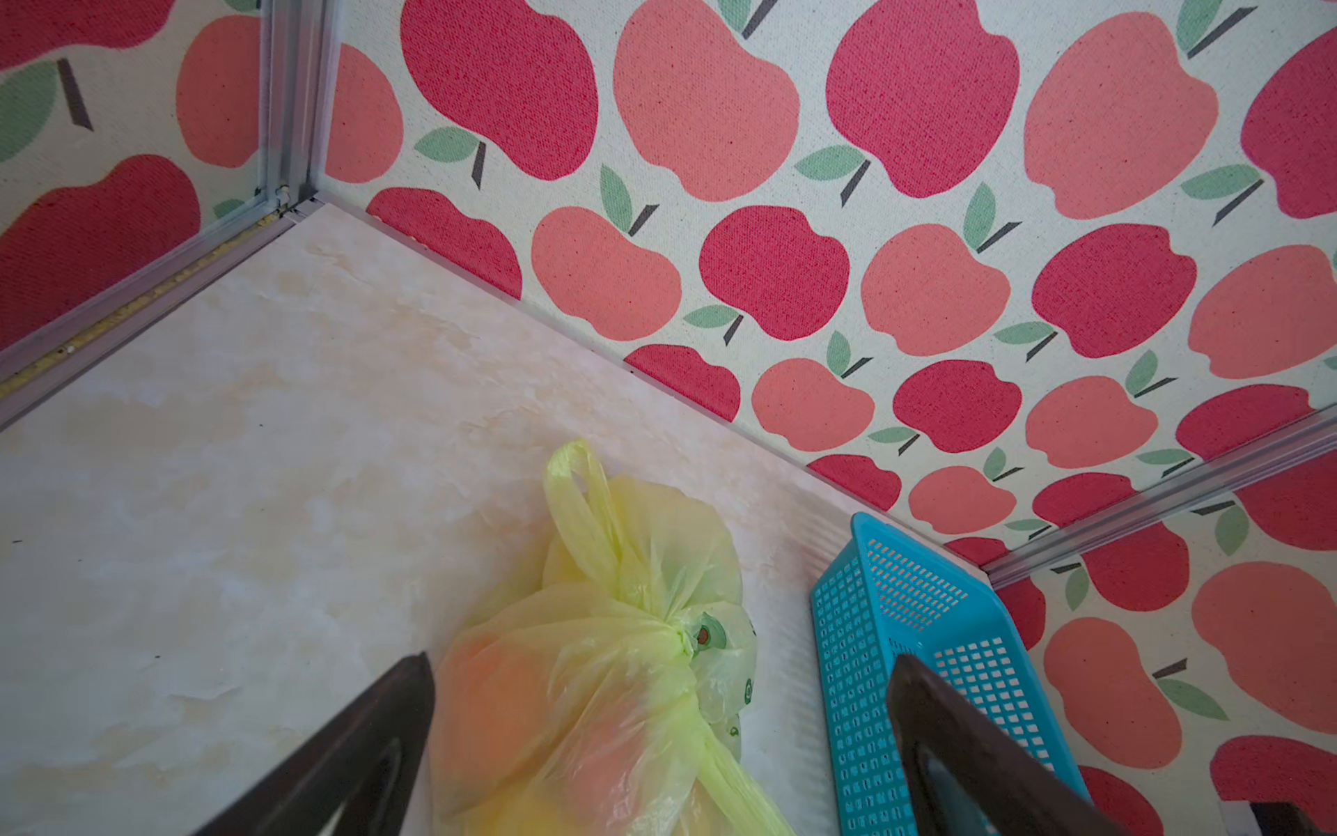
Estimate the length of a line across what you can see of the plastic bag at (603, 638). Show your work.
Real span: about 17.8 cm
Opposite edges: (457, 638), (755, 638)
Apparent span = 755 - 457 = 298 px
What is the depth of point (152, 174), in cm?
36.0
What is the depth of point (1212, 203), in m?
0.488
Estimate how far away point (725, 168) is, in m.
0.487
